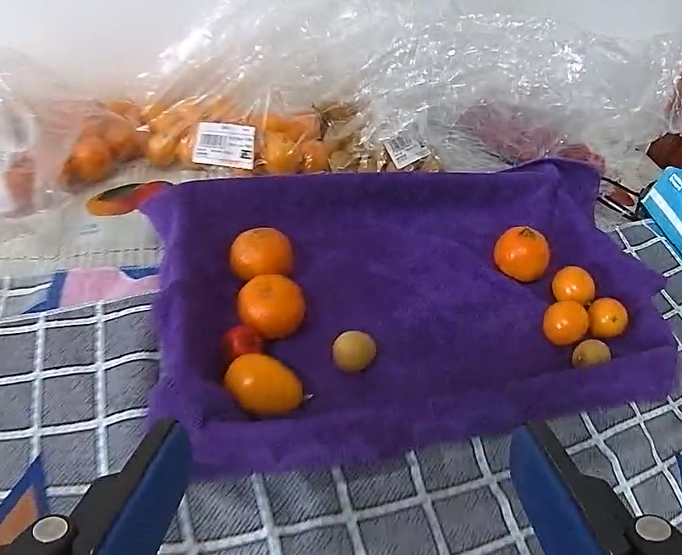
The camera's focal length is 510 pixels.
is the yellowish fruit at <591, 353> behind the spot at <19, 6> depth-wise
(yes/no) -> no
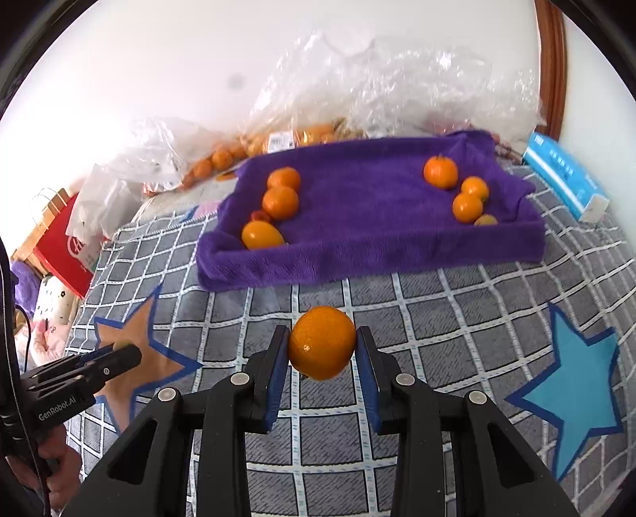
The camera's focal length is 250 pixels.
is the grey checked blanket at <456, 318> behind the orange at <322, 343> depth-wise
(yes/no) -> yes
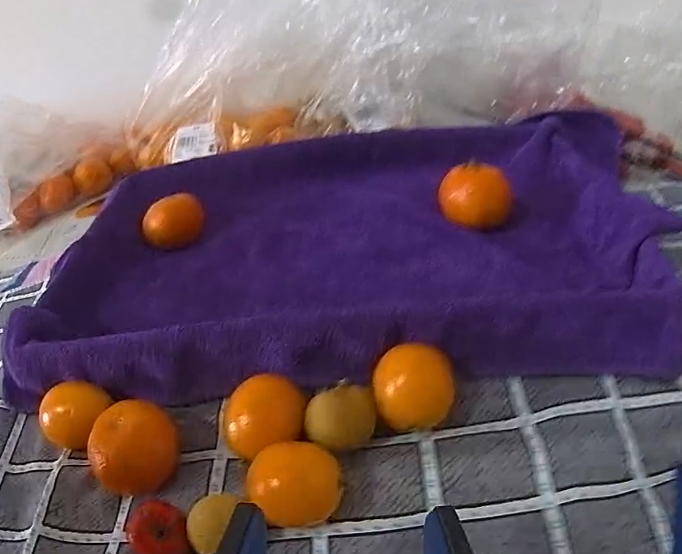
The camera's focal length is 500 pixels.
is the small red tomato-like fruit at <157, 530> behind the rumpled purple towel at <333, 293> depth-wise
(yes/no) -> no
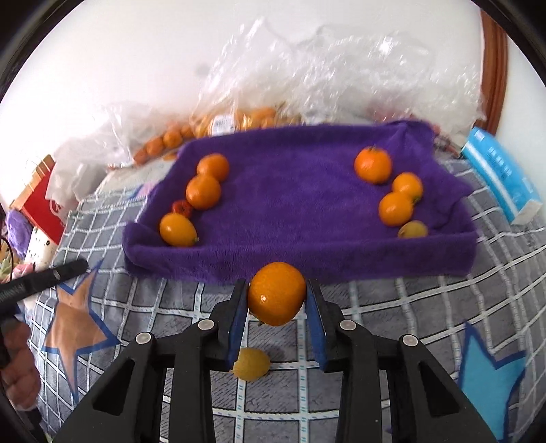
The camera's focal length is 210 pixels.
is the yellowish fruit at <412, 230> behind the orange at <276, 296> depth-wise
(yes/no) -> yes
